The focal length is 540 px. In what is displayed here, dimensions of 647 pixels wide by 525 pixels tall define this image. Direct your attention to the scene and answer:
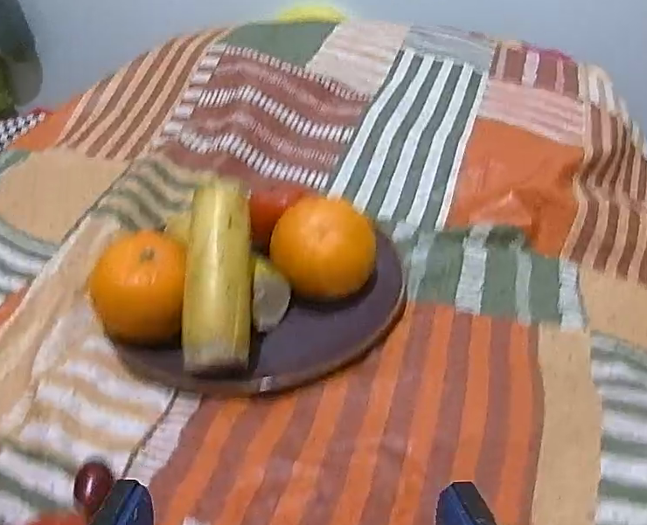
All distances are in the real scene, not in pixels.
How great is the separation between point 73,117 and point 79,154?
7.6cm

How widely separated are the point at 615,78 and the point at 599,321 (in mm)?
1166

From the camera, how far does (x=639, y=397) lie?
26.3 cm

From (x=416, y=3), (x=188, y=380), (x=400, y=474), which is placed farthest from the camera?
(x=416, y=3)

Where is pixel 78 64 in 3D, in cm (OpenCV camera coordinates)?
(-73.0, -64.1, 147.1)

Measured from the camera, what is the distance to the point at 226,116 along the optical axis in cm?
51.1

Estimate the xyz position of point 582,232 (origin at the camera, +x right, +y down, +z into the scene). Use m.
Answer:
(0.219, -0.033, 0.423)

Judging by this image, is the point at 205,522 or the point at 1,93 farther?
the point at 1,93

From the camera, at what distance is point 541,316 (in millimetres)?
325

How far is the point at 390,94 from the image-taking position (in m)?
0.561

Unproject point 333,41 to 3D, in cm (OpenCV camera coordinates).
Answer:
(1.5, -27.0, 61.8)

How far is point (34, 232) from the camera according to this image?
1.382ft

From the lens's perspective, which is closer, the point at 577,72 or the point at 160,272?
the point at 160,272

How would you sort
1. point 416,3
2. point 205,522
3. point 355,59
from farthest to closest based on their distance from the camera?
point 416,3
point 355,59
point 205,522

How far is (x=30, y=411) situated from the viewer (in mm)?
260

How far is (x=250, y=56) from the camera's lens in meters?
0.564

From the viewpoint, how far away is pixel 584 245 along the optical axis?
42.4 centimetres

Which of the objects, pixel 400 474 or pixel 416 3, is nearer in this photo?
pixel 400 474

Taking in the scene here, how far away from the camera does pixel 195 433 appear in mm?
250

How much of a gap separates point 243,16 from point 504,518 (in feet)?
4.525

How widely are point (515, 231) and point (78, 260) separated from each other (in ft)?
1.072

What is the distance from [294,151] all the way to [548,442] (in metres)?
0.354

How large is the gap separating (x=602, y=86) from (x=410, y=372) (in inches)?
21.36
